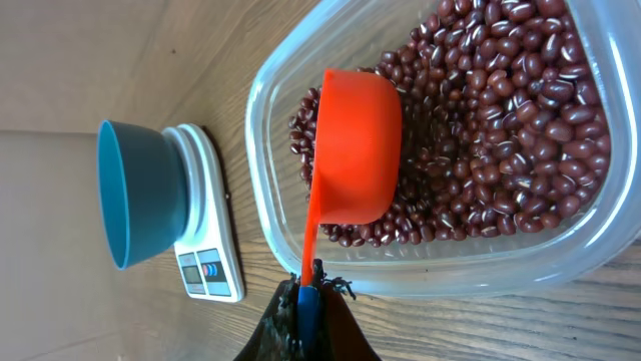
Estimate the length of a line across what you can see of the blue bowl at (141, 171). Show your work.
Physical size ≈ 13.7 cm
Edges: (136, 126), (149, 257)
Apparent size = √((149 - 136)² + (257 - 126)²) = 132 px
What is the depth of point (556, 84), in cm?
9.9
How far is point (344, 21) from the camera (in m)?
0.13
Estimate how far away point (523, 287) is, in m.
0.09
